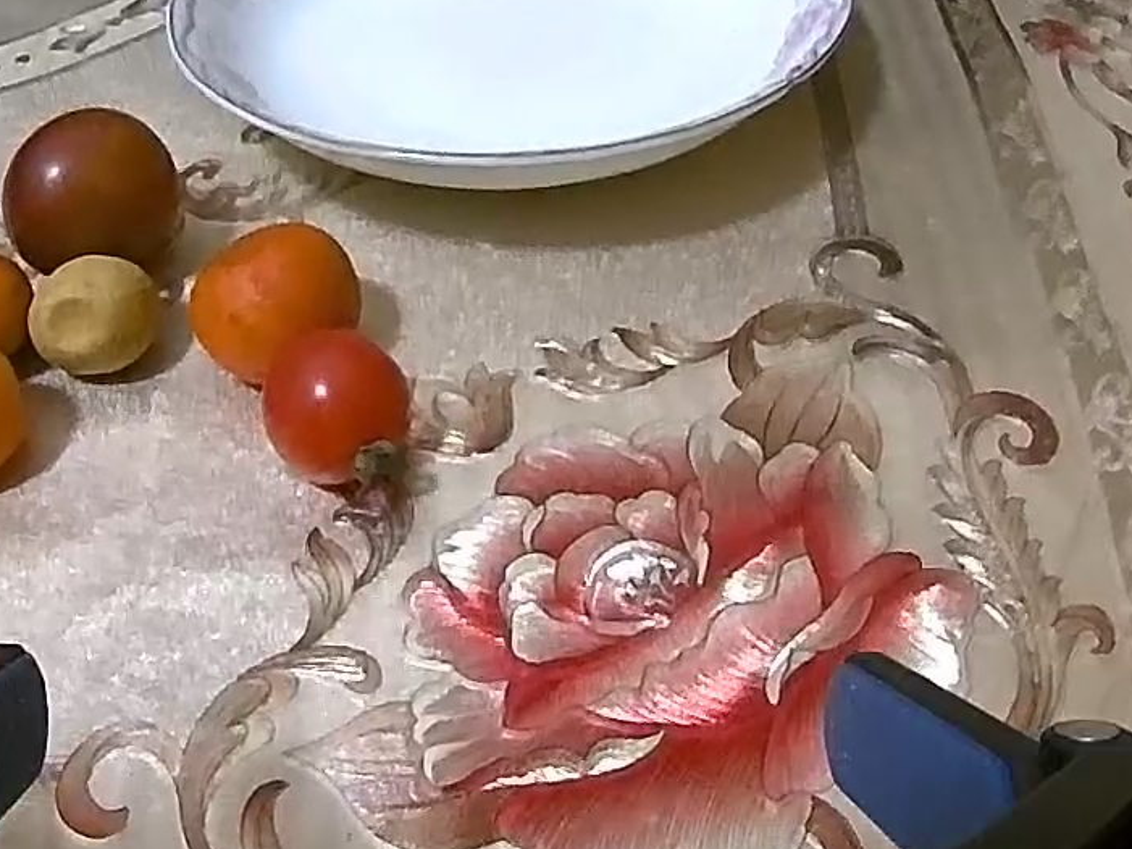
- Hey, how wide's the red tomato located at <331, 386>? Tell me briefly.
- The red tomato located at <331, 386>: about 1.1 inches.
- Based on this photo, what's the distance between the red tomato located at <331, 386> and the white flowered plate located at <511, 7>? Tell me briefly.
- roughly 6.6 inches
- Which lies at the greater depth: the red tomato located at <331, 386> or the white flowered plate located at <511, 7>? Tell me briefly.
- That would be the white flowered plate.
